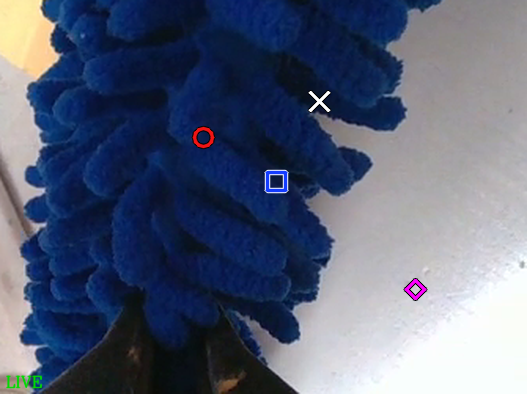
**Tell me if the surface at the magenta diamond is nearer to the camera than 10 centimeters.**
no

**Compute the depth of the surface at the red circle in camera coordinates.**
11.4 centimeters

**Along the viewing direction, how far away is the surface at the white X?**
12.3 centimeters

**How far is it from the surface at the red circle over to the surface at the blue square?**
1.6 centimeters

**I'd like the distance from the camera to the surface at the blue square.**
11.8 centimeters

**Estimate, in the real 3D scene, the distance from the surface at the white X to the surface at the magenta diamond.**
10.9 centimeters

